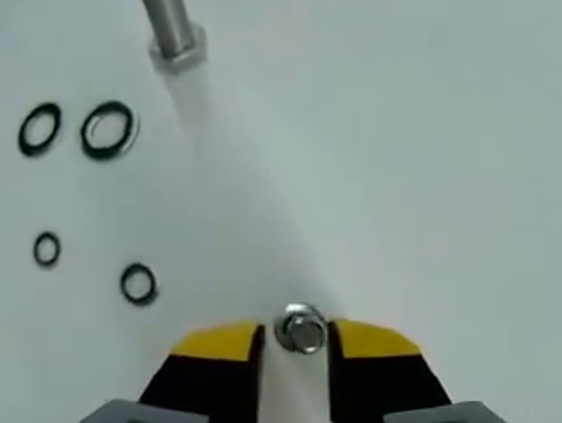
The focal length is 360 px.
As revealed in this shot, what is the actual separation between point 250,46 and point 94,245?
0.447 ft

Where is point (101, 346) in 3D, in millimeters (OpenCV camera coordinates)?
(-81, 64, 139)

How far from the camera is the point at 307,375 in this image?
5.38 inches

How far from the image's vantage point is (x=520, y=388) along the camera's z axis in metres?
0.128

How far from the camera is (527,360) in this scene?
13.3 centimetres

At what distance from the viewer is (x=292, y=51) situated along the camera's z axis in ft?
0.603

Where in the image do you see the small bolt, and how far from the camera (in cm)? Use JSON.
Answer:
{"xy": [301, 329], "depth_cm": 13.6}

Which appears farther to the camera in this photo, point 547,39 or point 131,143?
point 547,39

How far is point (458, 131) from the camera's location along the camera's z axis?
0.168 metres

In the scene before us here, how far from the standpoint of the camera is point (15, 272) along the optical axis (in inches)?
5.83

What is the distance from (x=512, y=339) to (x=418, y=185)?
9.1 cm

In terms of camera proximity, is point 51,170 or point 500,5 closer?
point 51,170

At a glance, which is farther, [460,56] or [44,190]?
[460,56]

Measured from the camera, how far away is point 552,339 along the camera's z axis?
0.441 feet

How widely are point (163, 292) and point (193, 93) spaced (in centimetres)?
10.3

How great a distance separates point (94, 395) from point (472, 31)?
0.302 meters

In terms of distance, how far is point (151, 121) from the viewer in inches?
6.76

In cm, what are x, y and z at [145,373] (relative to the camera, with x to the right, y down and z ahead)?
(-5.8, 7.2, 13.6)
